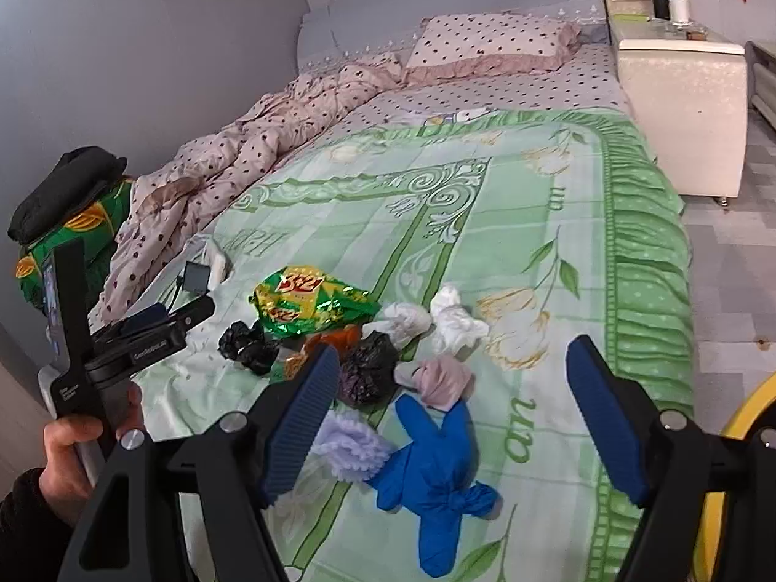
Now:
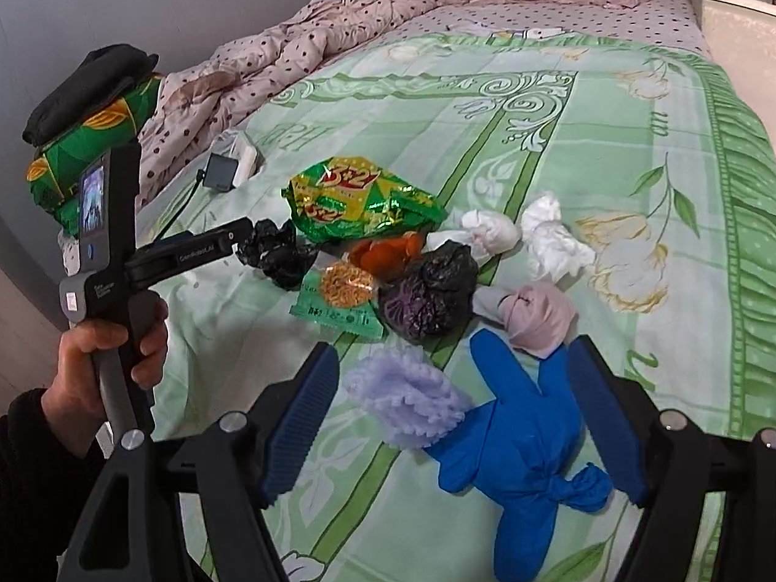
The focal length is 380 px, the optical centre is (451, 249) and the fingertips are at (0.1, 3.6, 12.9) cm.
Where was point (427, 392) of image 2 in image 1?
[358, 440]
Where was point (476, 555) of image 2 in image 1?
[407, 554]
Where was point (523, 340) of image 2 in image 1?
[430, 399]
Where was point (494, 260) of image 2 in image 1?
[414, 340]
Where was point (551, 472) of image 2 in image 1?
[449, 489]
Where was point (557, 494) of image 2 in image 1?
[455, 505]
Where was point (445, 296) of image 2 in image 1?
[372, 372]
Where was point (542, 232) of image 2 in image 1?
[444, 316]
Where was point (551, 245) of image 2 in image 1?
[451, 325]
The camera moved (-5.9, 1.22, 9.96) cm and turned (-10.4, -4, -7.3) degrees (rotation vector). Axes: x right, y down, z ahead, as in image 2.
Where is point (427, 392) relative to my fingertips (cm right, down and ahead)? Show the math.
Match in image 1: (358, 440)
Lens distortion: too large to triangulate
Estimated depth ≈ 20.7 cm
Right of the camera ≈ -1.4 cm
Down from the camera ≈ 8.2 cm
Offset = (right, down, depth) − fingertips = (-1.4, 8.2, 20.7) − (0.1, 3.6, 12.9) = (-1.5, 4.6, 7.8) cm
Would closing now pinch that exact spot? no
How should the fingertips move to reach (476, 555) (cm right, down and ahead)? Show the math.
Match in image 1: (407, 554)
Lens distortion: too large to triangulate
Estimated depth ≈ 16.6 cm
Right of the camera ≈ 1.5 cm
Down from the camera ≈ 17.7 cm
Offset = (right, down, depth) − fingertips = (1.5, 17.7, 16.6) − (0.1, 3.6, 12.9) = (1.4, 14.1, 3.7) cm
Would closing now pinch that exact spot? no
